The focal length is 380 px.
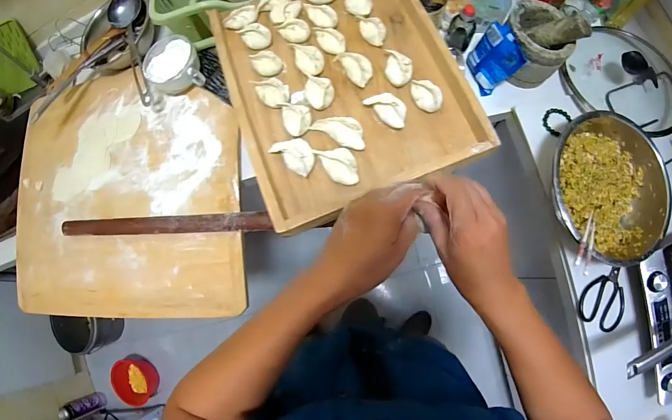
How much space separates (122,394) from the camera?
124.0cm

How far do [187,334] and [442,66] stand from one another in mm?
1471

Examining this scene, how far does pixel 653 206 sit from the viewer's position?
54.5 cm

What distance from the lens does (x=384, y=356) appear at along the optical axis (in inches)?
17.53

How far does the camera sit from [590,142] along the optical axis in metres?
0.581

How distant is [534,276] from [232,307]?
0.610 metres

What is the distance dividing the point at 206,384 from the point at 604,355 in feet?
2.282

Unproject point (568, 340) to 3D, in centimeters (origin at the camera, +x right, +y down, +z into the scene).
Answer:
(47.3, 27.6, 65.2)

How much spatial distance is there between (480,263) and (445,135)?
25.4 cm

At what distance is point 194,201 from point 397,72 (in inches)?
16.19

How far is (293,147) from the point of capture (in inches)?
19.61

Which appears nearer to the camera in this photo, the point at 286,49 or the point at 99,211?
the point at 286,49

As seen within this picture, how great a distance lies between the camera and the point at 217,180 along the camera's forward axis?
0.662 m

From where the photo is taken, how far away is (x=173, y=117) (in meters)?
0.686

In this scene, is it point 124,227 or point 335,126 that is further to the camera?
point 124,227

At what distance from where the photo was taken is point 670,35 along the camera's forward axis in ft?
2.002

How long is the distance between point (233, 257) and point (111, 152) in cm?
35.3

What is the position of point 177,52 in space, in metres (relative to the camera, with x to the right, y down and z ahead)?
(-0.309, -0.293, 0.637)

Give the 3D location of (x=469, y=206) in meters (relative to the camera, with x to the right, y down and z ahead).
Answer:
(0.115, -0.003, 0.315)

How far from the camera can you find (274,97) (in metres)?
0.518
